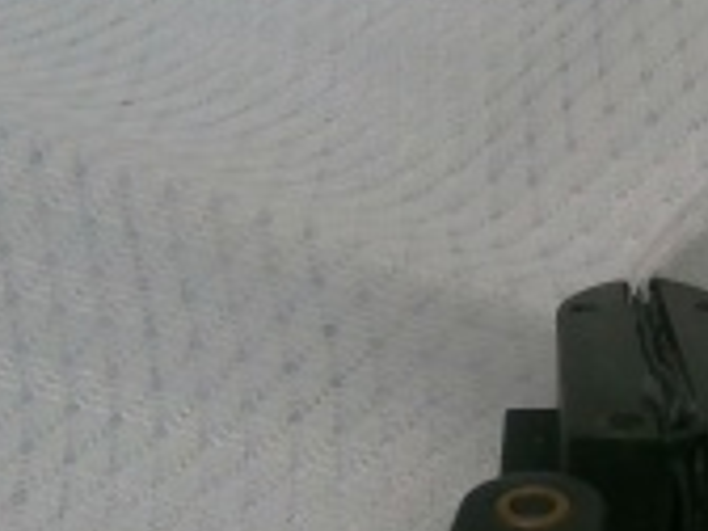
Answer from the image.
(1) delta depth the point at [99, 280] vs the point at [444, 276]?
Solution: 2.1 centimeters
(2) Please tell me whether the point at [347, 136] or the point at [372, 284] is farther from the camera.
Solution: The point at [347, 136]
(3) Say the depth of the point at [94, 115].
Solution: 17.2 centimeters
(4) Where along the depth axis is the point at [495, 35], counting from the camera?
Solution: 15.8 centimeters
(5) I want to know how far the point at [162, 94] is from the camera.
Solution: 17.5 centimeters
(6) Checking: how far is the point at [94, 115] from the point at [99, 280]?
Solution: 3.8 centimeters
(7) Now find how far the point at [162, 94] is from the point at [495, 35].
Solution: 6.0 centimeters
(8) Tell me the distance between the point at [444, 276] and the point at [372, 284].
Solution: 1.0 centimeters
